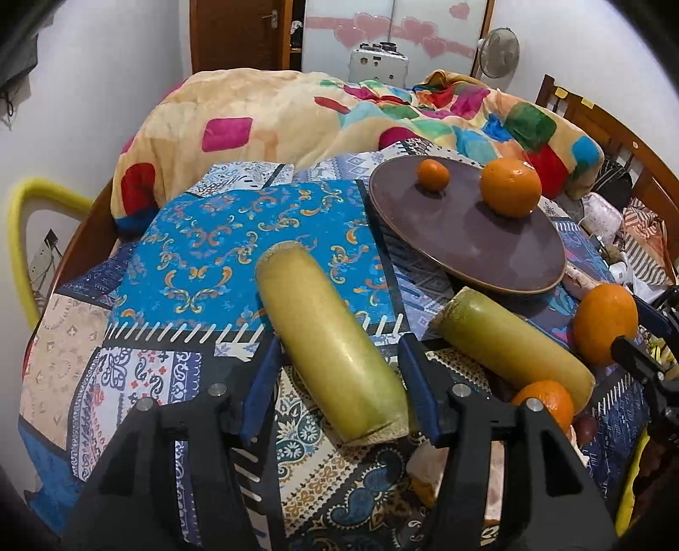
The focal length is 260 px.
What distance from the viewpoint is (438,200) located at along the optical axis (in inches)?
8.83

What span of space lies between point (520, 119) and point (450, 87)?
15.55 inches

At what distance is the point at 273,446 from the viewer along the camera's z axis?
97 mm

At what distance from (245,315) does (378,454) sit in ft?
0.34

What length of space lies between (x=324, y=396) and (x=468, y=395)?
0.06 metres

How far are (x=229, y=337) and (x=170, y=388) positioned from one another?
46 millimetres

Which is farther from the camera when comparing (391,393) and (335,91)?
(335,91)

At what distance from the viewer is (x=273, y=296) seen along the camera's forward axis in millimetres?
122

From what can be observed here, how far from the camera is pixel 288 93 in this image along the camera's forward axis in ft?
1.61

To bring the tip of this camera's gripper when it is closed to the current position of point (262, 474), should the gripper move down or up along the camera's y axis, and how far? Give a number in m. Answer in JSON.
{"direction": "down", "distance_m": 0.056}

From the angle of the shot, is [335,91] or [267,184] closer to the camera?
[267,184]

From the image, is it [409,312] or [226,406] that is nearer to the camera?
[226,406]

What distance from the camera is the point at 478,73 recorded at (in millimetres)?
1265

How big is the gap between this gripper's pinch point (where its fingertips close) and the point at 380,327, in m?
0.03

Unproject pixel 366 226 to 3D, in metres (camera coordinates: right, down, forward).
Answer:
(0.020, -0.036, 0.196)

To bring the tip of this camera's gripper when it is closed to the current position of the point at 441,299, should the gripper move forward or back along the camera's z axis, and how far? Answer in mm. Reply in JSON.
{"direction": "forward", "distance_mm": 28}

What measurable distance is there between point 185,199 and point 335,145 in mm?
235

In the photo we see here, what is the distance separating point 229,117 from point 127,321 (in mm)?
419

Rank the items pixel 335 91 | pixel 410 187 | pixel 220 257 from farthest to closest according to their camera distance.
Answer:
1. pixel 335 91
2. pixel 410 187
3. pixel 220 257

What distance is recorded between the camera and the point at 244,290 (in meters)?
0.15

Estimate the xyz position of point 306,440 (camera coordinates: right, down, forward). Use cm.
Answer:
(-1.5, 7.7, 10.1)

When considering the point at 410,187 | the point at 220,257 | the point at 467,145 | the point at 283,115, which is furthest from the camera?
the point at 467,145

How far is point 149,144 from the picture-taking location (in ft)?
1.21

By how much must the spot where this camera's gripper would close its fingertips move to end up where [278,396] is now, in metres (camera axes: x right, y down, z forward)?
(-0.030, 0.025, -0.016)

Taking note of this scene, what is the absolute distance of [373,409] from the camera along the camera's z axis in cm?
9.0

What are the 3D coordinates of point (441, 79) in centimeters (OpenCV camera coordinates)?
(40.8, -78.0, 77.5)

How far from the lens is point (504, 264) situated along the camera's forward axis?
0.576 ft
